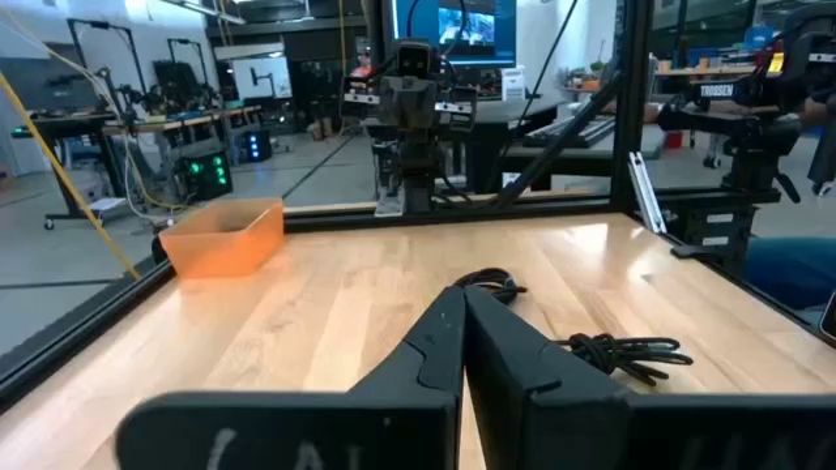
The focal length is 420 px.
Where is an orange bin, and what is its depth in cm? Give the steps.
Position in the image: (225, 238)
Opposite edges: (160, 240), (284, 236)
Size in pixels = sqrt((284 - 160)**2 + (240 - 236)**2) = 124 px
Physical size ~ 18.2 cm
Distance from the camera = focal length * physical size / size in pixels = 420 * 18.2 / 124 = 61.6 cm
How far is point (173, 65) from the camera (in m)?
4.79
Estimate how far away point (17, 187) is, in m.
4.90
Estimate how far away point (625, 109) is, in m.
0.70
